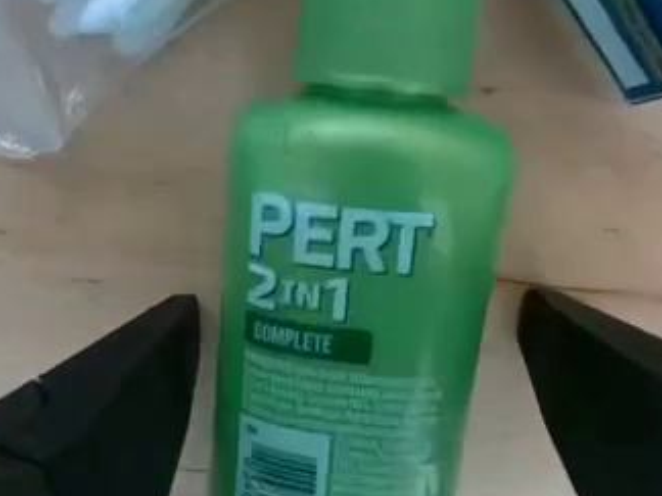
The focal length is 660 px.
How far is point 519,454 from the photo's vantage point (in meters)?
0.109

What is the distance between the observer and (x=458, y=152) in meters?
0.074

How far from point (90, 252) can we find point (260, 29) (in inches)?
1.57

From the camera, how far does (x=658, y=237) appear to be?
0.319 ft

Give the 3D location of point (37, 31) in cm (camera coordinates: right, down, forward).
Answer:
(-3.9, -2.9, 8.5)

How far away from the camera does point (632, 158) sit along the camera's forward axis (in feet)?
0.306

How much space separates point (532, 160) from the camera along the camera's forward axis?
0.305 ft

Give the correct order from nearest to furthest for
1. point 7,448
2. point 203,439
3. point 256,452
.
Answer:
point 7,448 < point 256,452 < point 203,439

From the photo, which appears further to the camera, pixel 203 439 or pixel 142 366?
pixel 203 439

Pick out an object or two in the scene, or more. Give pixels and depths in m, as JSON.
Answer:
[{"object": "bright green mini bottle", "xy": [366, 221], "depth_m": 0.073}]

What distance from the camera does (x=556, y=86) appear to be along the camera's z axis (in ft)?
0.294

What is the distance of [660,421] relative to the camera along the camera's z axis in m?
0.074

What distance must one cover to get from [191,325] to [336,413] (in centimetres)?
3.0

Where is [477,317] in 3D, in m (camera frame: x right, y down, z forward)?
(0.018, 0.008, 0.082)

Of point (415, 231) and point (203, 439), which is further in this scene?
point (203, 439)

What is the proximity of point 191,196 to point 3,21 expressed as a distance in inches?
1.32

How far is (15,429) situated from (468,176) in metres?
0.053

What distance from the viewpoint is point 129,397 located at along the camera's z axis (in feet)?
0.248
